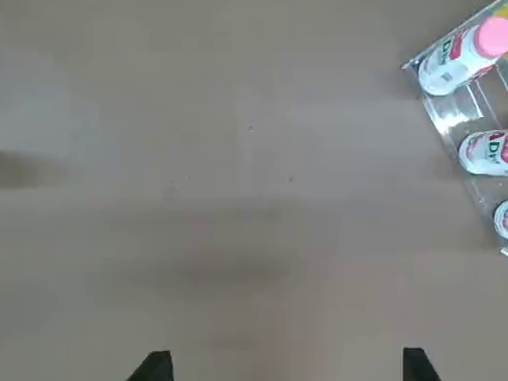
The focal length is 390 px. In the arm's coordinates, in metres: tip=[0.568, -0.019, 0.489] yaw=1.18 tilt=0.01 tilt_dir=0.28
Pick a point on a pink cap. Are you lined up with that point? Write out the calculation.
Pink cap: pixel (496, 32)
Spot straight below the gripper: (307, 212)
Offset right in the picture ≈ 0.207 m
Offset up in the picture ≈ 0.215 m
Picture right, in the arm's axes = (cos(yaw), sin(yaw)) = (cos(1.18), sin(1.18)) = (0.381, 0.925)
Picture up, in the arm's axes = (-sin(yaw), cos(yaw)) = (-0.925, 0.381)
Move = offset right * picture right + offset up * picture up = 0.207 * (0.381, 0.925) + 0.215 * (-0.925, 0.381) = (-0.120, 0.273) m
New position = tip + move = (0.568, -0.019) + (-0.120, 0.273) = (0.448, 0.254) m
Distance to move = sqrt((-0.120)^2 + 0.273^2) = 0.298 m
Lined up (within 0.02 m)? 0.298 >= 0.02, so no
